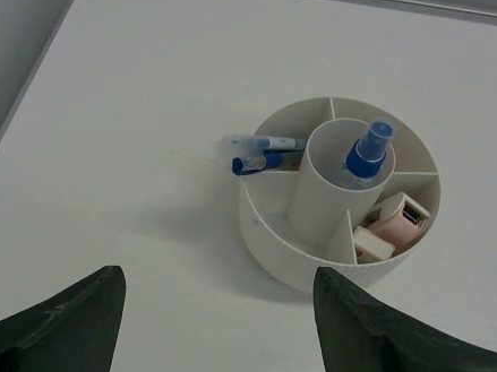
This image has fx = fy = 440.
Query: How far should the jaws open to grab the small blue-capped bottle near 365,158 (metres)?
Result: 0.022
Query: Work out how far the small blue-capped bottle near 365,158 is from the camera's viewpoint. (Unit: metres)
Result: 0.283
Query: How far does the camera sit from the small white eraser near 373,249 (metres)?
Result: 0.311
